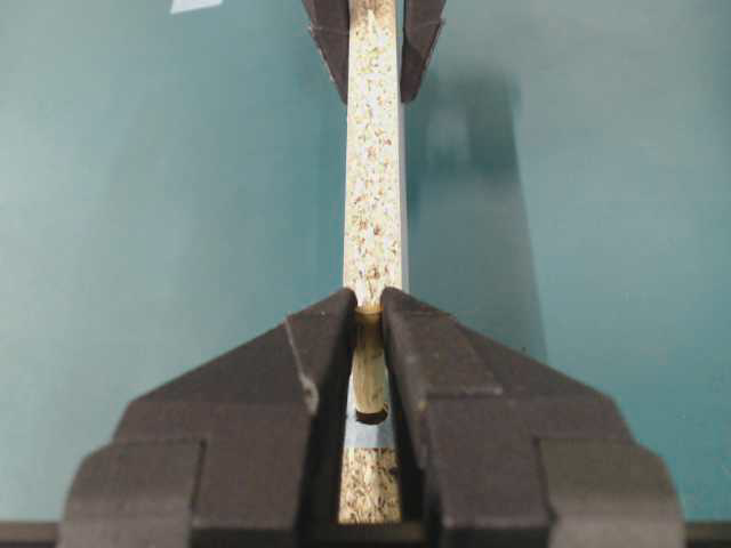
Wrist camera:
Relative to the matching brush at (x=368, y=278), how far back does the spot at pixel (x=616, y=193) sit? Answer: I can't spot any matching brush.
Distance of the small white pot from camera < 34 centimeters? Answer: I can't answer that: there isn't a small white pot in the photo.
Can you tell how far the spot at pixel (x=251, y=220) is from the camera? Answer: The picture puts the spot at pixel (x=251, y=220) at a depth of 28.0 centimeters.
